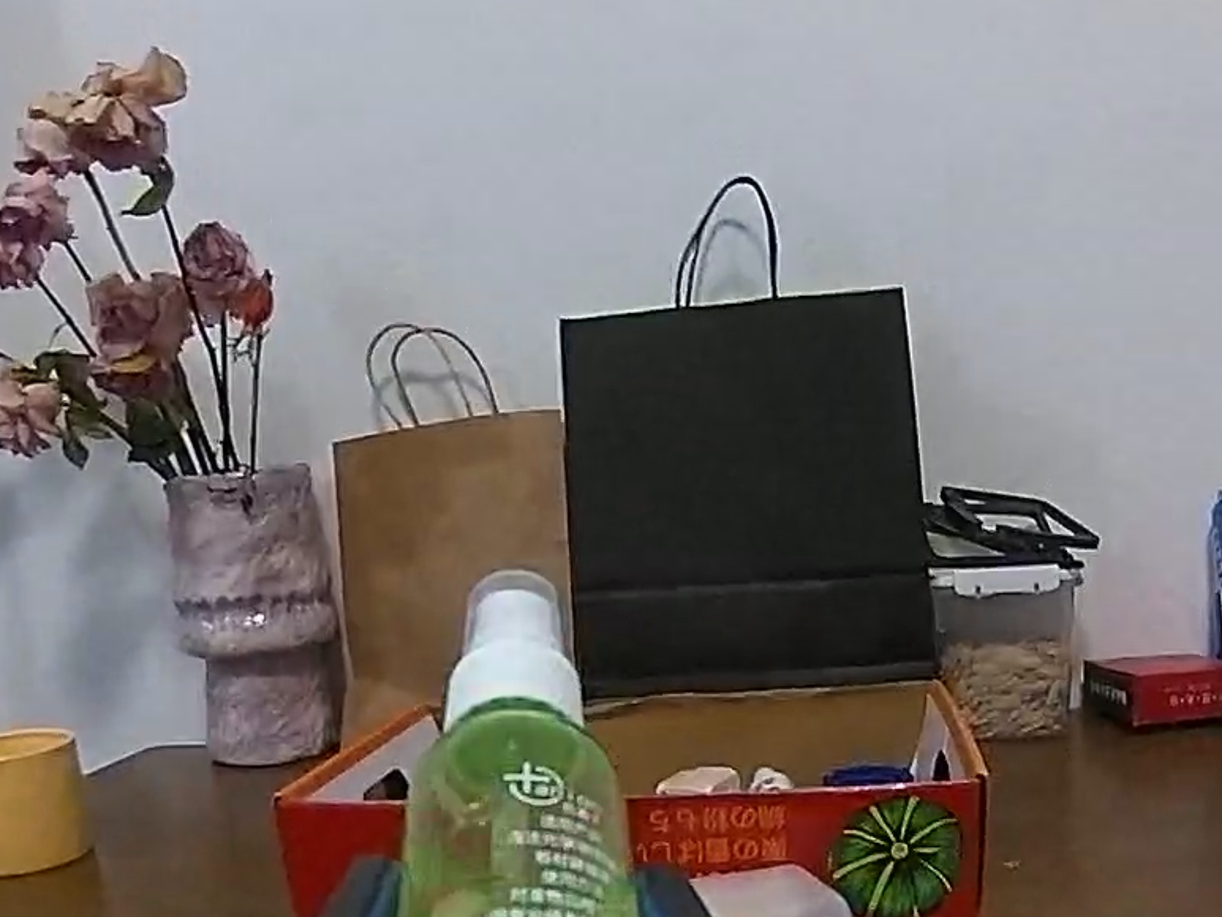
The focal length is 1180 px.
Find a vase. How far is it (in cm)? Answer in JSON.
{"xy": [258, 614], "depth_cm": 91.5}
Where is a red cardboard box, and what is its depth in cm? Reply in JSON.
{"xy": [908, 841], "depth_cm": 47.8}
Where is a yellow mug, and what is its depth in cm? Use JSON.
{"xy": [11, 792], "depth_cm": 67.5}
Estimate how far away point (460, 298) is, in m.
0.96
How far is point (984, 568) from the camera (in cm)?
77.0
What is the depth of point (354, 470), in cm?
96.5
